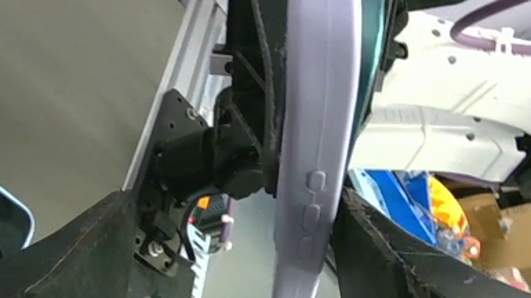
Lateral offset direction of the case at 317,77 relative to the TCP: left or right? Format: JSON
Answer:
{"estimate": "right"}
